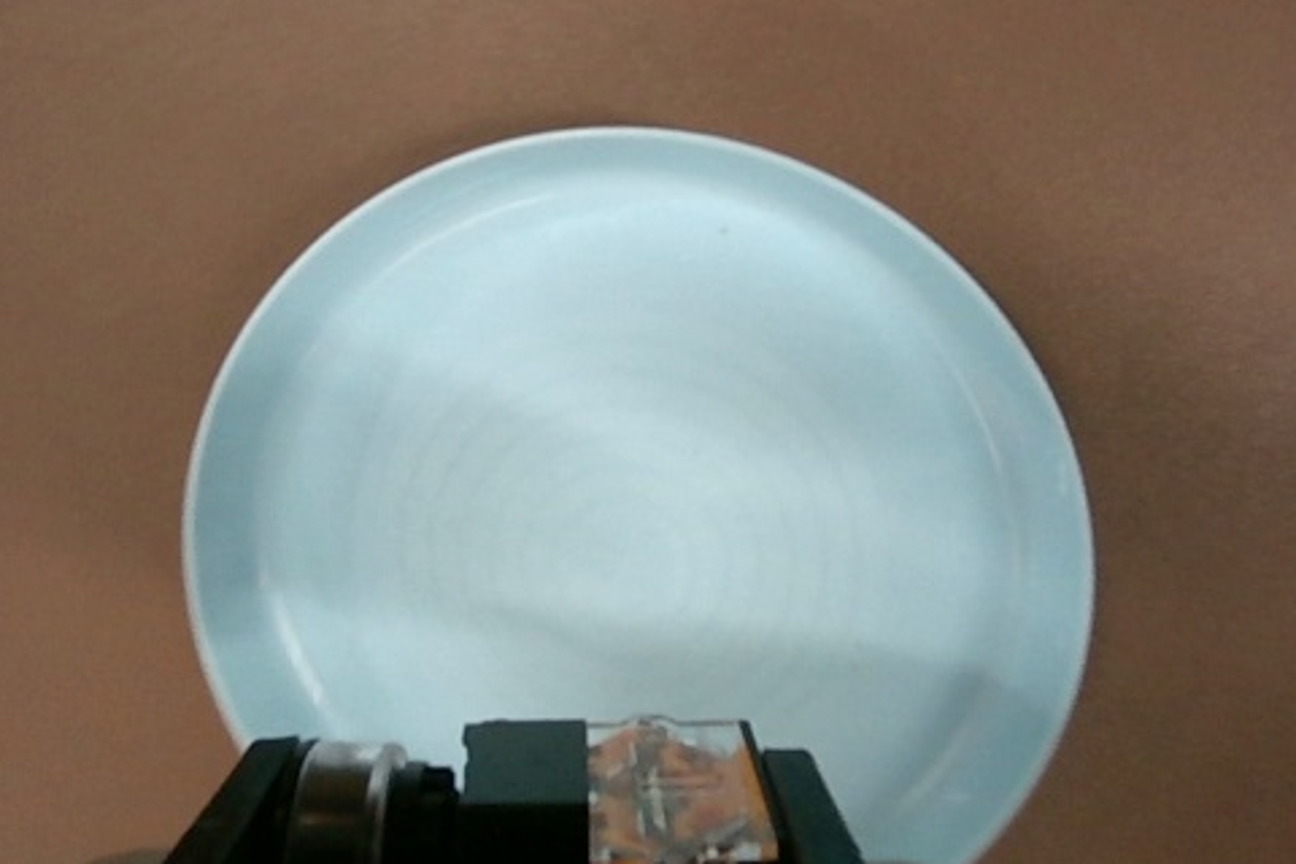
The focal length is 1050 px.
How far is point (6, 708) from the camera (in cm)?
26.0
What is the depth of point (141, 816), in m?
0.263
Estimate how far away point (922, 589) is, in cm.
21.6
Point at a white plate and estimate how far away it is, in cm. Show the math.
Location: (622, 422)
Edge pixels: (214, 391), (1090, 552)
Apparent size = sqrt((1090 - 214)^2 + (552 - 391)^2) = 891 px
Actual size ≈ 17.6 cm
Distance = focal length * actual size / apparent size = 1050 * 17.6 / 891 = 20.7 cm
